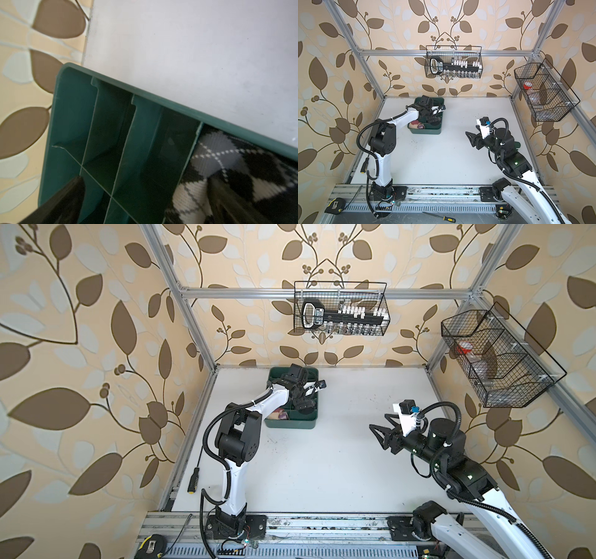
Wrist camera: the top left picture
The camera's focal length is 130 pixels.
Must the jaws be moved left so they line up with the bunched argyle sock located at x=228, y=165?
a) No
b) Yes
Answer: a)
